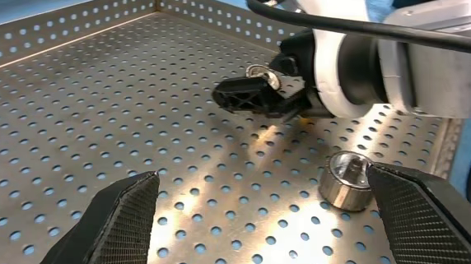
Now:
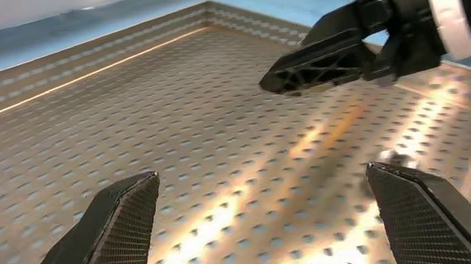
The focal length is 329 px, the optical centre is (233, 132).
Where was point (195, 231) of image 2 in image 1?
hidden
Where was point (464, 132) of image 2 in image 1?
[421, 130]
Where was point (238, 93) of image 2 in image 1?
[187, 86]
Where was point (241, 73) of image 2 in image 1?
[192, 64]
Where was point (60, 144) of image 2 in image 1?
out of view
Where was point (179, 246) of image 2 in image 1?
out of view
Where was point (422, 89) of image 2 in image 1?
hidden
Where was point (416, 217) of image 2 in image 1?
on the gripper
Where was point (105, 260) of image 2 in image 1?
on the gripper
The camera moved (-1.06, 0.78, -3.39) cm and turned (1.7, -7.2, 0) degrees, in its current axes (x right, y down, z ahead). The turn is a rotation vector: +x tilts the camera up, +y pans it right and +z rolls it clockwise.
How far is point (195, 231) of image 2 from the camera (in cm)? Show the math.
In image 1: hidden, so can't triangulate
Depth by eye ≈ 24.5 cm
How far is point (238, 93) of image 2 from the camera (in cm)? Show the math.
In image 1: (187, 86)
Lens distortion: small
Without the rotation = (187, 86) rotated by (-1.7, 7.2, 0) degrees = (229, 96)
Disparity in x = 229 - 238 = -9 px, too small to triangulate
Depth by eye ≈ 39.4 cm
